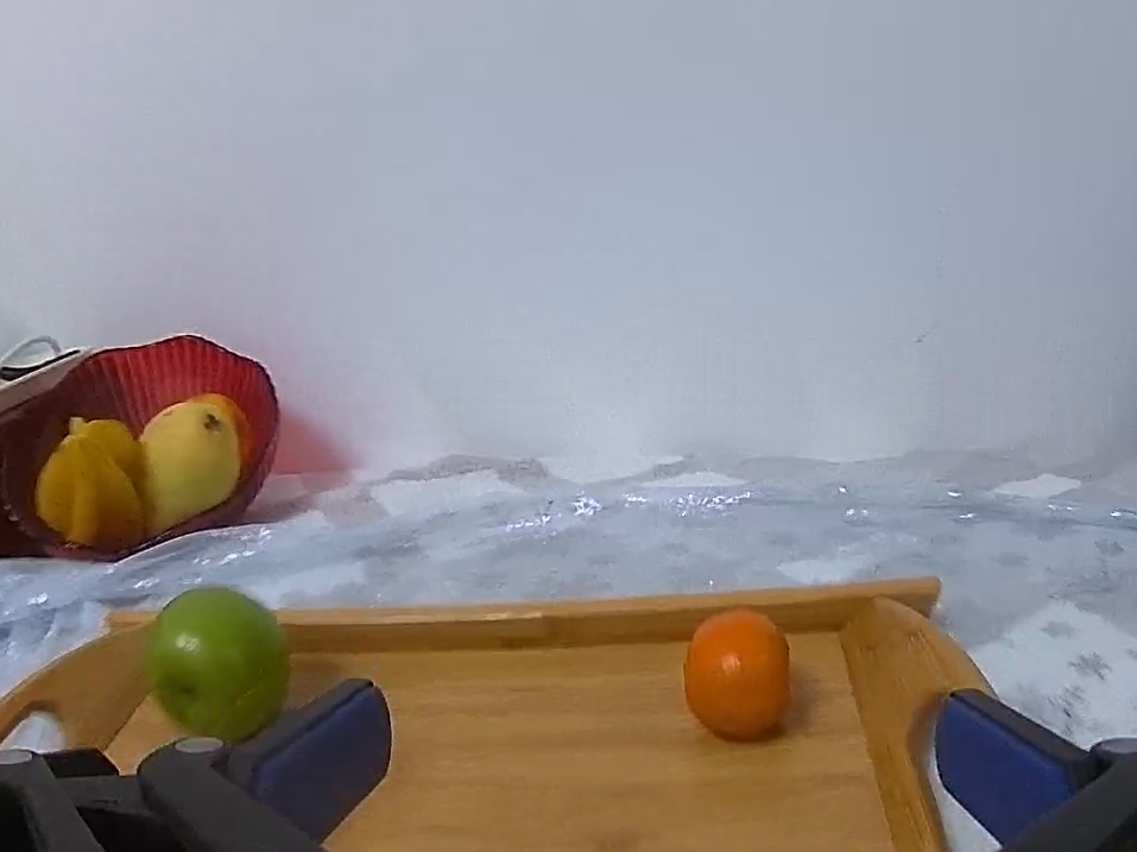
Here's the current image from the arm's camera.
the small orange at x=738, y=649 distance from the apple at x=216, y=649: 18 cm.
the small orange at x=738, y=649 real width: 3 cm.
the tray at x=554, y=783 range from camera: 28 cm.
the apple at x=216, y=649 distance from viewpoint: 28 cm.
